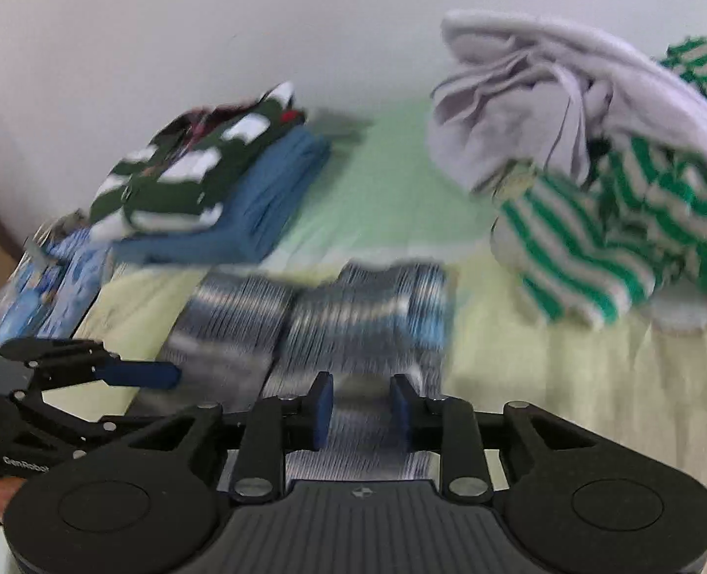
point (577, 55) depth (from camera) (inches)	6.1
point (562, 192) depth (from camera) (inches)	7.1
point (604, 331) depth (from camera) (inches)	5.9
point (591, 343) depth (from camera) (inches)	5.9
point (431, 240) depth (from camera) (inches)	9.5
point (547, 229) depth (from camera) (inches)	7.2
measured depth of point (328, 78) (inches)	14.7
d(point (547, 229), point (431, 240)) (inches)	3.2
